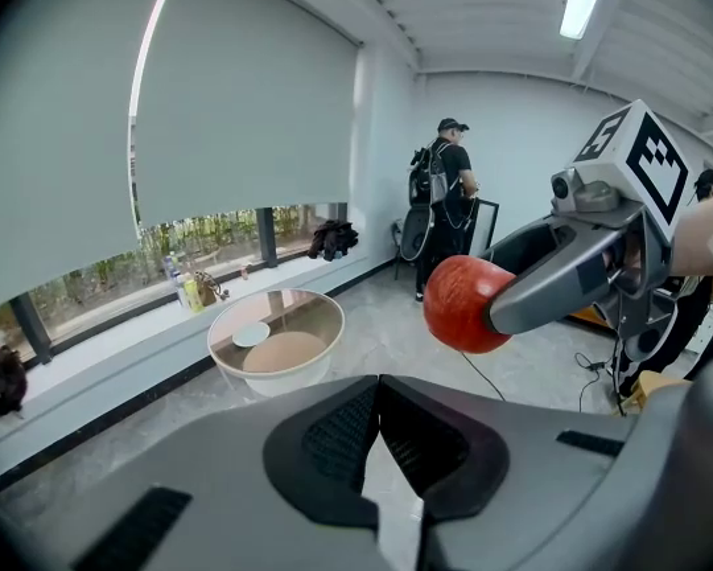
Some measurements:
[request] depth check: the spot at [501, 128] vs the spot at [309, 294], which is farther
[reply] The spot at [501, 128] is further away.
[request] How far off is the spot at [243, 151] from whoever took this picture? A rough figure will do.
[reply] Depth: 1.2 metres.
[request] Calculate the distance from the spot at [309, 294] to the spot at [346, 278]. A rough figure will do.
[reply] Approximately 1.0 metres.
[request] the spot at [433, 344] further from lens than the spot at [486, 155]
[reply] no
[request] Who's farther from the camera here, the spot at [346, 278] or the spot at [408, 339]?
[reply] Probably the spot at [346, 278].
